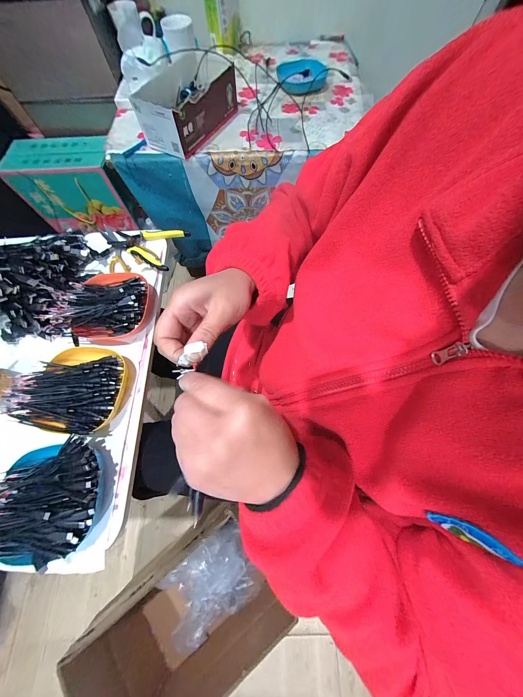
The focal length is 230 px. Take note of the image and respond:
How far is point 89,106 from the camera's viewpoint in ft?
2.13

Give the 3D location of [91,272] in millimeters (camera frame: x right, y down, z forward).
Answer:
(-357, -160, 474)

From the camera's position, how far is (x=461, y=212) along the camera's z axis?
0.15 meters

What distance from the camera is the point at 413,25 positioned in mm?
828

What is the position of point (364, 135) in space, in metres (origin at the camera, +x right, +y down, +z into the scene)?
(0.092, -0.191, 0.201)

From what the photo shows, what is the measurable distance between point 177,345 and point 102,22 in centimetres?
90.5

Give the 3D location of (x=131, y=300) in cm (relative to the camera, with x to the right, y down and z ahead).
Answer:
(-22.9, -8.5, 39.8)

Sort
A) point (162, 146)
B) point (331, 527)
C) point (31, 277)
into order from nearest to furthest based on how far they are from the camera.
point (331, 527)
point (31, 277)
point (162, 146)

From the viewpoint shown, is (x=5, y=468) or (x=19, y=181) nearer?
(x=5, y=468)

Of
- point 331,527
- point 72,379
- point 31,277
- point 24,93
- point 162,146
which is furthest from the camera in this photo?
point 24,93

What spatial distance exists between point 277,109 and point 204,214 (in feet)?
1.13

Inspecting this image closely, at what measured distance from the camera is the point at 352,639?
167 millimetres

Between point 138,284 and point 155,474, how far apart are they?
1.144 feet

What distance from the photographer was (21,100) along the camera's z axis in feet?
2.17

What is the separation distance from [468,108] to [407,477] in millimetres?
267

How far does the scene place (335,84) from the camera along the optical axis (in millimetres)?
672

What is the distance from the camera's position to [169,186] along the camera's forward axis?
25.29 inches

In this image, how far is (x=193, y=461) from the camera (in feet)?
0.48

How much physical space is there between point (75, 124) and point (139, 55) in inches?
11.72

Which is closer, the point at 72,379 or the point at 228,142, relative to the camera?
the point at 72,379

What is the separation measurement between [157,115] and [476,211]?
26.23 inches

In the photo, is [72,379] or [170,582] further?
[170,582]

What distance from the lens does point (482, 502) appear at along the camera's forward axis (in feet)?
0.44
